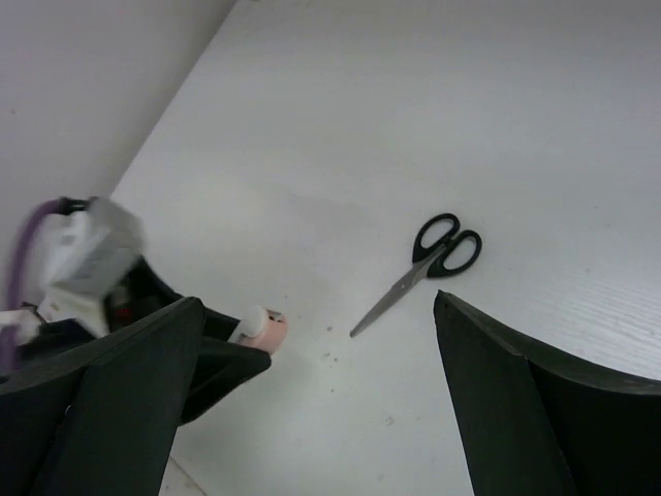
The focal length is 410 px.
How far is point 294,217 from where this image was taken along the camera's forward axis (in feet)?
1.653

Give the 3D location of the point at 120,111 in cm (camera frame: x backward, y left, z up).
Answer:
(-73.4, 38.5, 25.3)

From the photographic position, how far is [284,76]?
62.7 cm

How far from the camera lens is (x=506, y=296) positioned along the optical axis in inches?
14.05

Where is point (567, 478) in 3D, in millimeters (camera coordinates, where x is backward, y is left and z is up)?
(-68, -39, -38)

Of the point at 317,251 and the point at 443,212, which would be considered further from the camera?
the point at 317,251

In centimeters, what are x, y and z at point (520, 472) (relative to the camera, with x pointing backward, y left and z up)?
(-8.2, -3.8, -4.5)

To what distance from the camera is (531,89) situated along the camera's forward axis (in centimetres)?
42.5

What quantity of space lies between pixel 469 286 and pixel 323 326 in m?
0.152

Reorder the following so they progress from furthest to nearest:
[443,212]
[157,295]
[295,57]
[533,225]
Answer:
1. [295,57]
2. [443,212]
3. [533,225]
4. [157,295]

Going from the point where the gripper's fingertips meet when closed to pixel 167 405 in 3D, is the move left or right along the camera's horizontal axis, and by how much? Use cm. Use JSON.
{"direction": "left", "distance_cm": 4.2}

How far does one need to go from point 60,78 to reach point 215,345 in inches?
24.44

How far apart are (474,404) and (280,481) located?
0.338m

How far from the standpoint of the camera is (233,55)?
718mm

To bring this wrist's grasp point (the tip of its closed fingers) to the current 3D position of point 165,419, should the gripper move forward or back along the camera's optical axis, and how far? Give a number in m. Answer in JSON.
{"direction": "back", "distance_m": 0.035}

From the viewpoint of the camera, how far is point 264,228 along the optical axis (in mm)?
520

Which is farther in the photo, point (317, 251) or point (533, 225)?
point (317, 251)

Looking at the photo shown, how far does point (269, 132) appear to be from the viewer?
590 mm

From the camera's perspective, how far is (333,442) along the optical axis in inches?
14.75

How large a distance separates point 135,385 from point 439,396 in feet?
0.991

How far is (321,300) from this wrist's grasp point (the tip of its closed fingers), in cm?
29.2

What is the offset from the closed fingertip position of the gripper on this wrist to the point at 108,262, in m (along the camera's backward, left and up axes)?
(-0.070, 0.116, 0.013)

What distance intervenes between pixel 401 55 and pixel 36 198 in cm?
62.3

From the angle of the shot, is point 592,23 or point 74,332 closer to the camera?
point 74,332

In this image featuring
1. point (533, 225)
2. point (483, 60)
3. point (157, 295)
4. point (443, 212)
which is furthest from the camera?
point (483, 60)

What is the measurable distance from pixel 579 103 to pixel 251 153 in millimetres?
409

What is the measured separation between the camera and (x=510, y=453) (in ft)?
0.282
